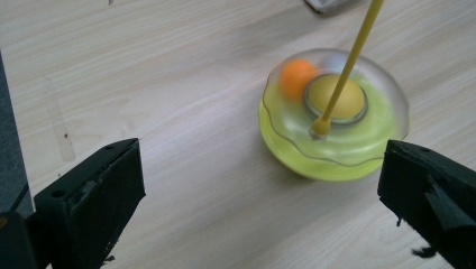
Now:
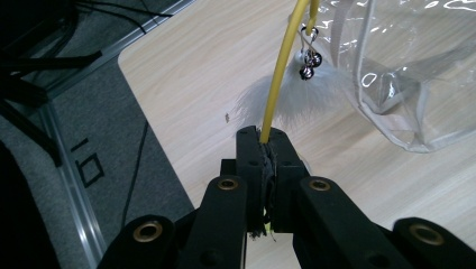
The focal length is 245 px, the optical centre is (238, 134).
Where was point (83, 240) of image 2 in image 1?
out of view
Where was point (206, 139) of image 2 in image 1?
[70, 21]
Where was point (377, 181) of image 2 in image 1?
hidden
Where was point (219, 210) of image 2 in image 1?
on the gripper
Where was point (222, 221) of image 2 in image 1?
on the gripper
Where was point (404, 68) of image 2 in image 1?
out of view
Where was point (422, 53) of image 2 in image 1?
out of view
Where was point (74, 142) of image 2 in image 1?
out of view
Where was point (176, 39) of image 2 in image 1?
out of view
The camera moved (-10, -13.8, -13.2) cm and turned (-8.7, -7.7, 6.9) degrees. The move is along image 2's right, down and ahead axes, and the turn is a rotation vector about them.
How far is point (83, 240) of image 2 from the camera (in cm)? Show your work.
In image 1: out of view, so can't triangulate
Depth ≈ 102.0 cm
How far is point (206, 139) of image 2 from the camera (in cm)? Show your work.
In image 1: (70, 21)
Lens distortion: small
Corrected for the turn = (70, 21) rotated by (8.7, 7.7, -6.9) degrees = (90, 4)
Parallax in y = 4 − 139 = -135 px
Pixels from centre = 4 − 134 = -130 px
Depth = (focal length × move down − pixels from centre × move ahead) / parallax = (245 × (-13.8) − (-130) × (-13.2)) / (-135) = (-3381 − 1716) / (-135) = -5097 / (-135) = 37.8 cm
